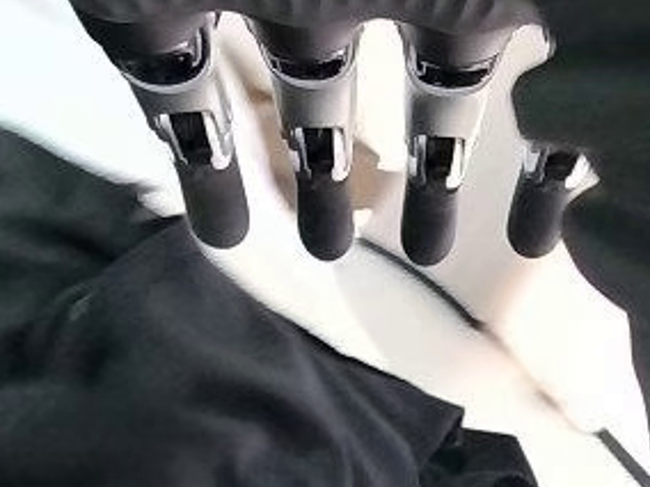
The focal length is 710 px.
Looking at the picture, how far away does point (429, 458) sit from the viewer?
0.372 meters

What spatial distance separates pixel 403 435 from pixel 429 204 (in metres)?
0.216

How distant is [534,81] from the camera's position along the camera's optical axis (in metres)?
0.066

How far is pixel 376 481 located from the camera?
318 millimetres

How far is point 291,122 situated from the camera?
0.161 metres

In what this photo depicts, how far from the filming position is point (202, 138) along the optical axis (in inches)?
6.19

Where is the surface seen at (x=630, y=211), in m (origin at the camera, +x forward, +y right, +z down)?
(0.060, 0.026, -0.003)

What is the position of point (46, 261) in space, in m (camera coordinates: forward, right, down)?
(0.293, -0.109, 0.008)

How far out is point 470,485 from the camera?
0.372m

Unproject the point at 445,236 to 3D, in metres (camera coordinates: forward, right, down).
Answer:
(0.185, 0.032, -0.002)

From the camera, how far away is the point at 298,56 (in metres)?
0.137

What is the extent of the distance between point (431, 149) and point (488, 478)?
10.69 inches

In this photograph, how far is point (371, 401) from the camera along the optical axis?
362 mm

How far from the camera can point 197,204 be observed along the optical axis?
0.175 m
